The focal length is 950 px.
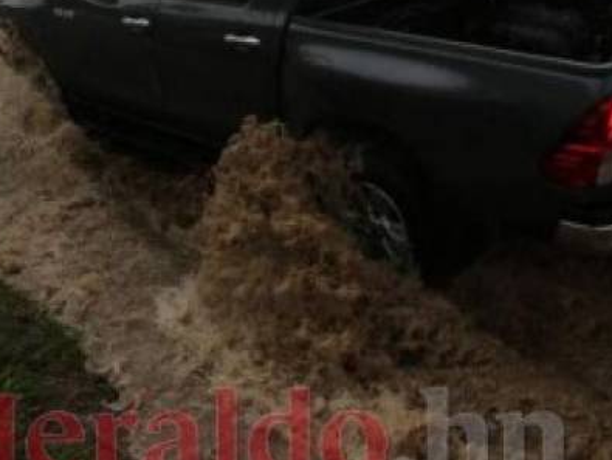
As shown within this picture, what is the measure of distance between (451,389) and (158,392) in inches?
48.2

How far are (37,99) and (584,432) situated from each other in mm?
4446

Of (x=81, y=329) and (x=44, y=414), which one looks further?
(x=81, y=329)

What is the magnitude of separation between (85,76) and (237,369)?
2.52 meters

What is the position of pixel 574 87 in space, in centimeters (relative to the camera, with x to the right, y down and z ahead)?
(100, -53, 345)

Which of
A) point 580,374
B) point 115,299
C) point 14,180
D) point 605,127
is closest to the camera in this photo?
point 605,127

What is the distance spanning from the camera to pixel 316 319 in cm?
430

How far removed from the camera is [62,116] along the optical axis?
6.50 meters

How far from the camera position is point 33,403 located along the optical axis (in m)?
3.96

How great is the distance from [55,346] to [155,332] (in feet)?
1.50

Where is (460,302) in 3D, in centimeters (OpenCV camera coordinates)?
(75, 35, 461)

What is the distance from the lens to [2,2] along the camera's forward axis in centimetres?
650

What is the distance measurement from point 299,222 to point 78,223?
184 centimetres

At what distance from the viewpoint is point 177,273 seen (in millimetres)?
5127

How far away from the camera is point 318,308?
431cm

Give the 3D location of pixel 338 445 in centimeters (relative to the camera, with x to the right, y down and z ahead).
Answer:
(13, 82, 373)

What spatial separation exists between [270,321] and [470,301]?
99 centimetres

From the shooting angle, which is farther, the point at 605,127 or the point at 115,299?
the point at 115,299

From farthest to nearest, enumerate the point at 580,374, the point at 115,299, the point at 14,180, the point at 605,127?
the point at 14,180, the point at 115,299, the point at 580,374, the point at 605,127

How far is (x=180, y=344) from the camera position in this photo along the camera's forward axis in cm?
445

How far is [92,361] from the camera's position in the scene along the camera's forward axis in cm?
434

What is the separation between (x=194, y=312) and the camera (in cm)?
469

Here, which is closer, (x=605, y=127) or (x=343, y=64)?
(x=605, y=127)
